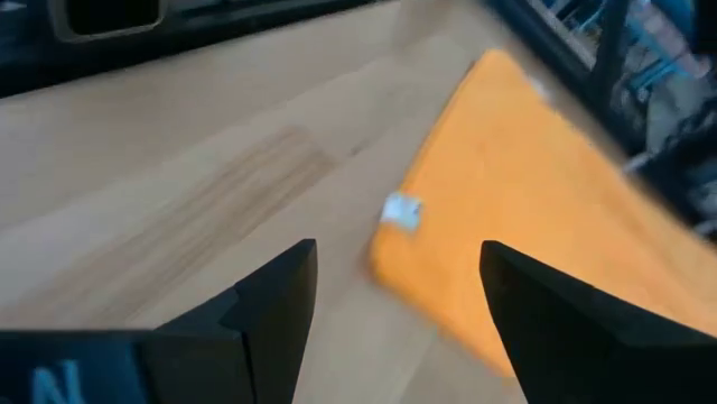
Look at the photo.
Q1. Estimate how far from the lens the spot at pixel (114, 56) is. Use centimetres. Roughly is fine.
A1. 16

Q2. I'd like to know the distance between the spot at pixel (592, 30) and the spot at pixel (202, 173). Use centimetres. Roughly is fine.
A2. 51

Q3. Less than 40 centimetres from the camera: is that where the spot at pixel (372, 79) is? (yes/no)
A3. Yes

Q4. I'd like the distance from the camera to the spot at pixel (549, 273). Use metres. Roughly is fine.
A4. 0.08

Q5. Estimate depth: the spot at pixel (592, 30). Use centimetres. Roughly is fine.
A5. 45

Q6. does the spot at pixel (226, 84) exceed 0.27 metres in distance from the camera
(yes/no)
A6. No

